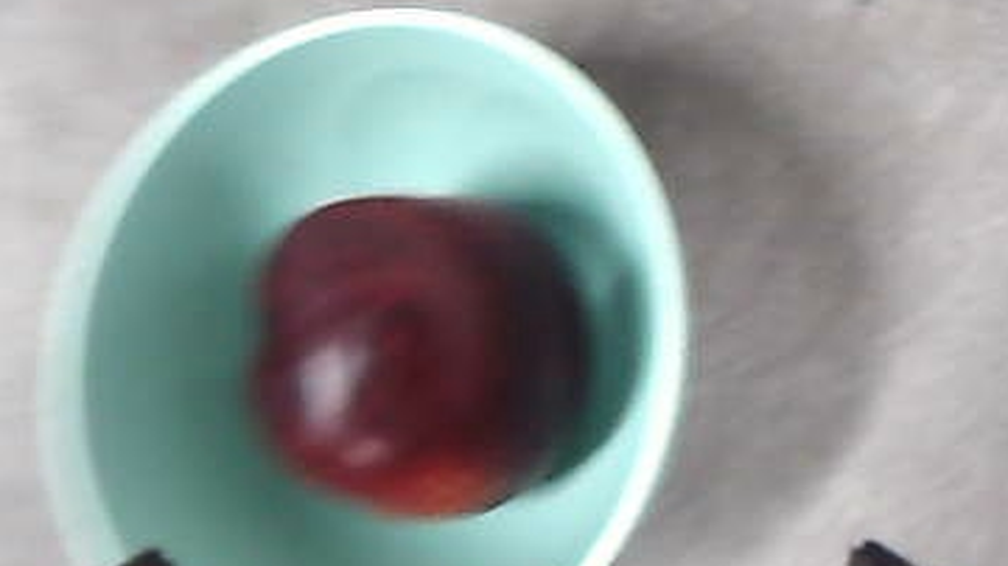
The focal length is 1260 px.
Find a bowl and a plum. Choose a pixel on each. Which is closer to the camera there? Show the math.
Bowl: pixel (147, 458), depth ≈ 25.6 cm
Plum: pixel (418, 354), depth ≈ 21.1 cm
Depths: 21.1 < 25.6
Closer to the camera: plum
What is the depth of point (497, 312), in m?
0.219
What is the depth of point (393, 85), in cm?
25.0
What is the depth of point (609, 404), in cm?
24.6
